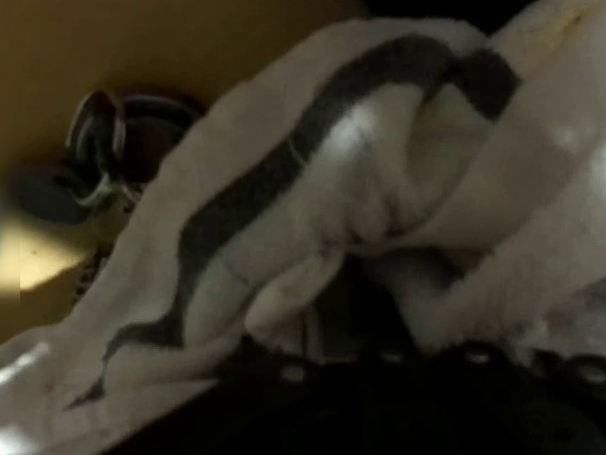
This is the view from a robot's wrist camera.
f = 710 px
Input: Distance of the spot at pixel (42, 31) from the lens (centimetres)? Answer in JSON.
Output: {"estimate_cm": 20.3}
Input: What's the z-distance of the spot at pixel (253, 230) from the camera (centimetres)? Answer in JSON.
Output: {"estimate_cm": 14.7}
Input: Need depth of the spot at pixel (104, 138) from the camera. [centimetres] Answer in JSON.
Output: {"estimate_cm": 19.9}
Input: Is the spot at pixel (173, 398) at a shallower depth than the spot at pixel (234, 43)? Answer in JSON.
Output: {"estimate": true}
